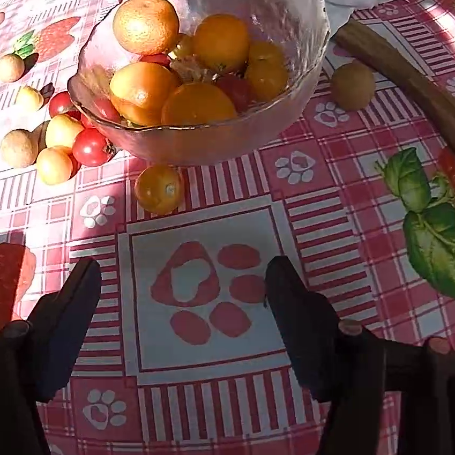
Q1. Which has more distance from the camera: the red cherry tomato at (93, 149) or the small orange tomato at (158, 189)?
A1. red cherry tomato

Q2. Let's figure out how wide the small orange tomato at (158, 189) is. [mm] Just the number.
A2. 21

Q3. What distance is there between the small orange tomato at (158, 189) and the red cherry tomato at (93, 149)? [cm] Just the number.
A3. 4.6

